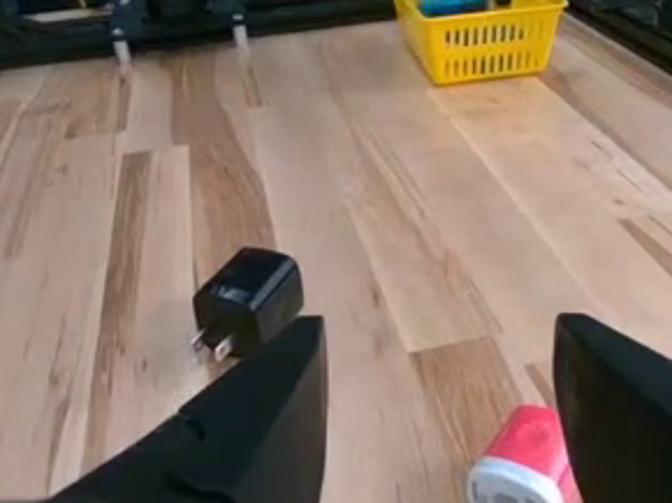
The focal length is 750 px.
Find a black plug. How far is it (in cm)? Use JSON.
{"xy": [246, 302], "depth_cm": 30.8}
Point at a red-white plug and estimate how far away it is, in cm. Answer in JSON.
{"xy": [520, 480], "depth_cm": 22.0}
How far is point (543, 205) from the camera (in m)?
0.426
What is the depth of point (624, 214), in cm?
41.2
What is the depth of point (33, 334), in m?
0.353
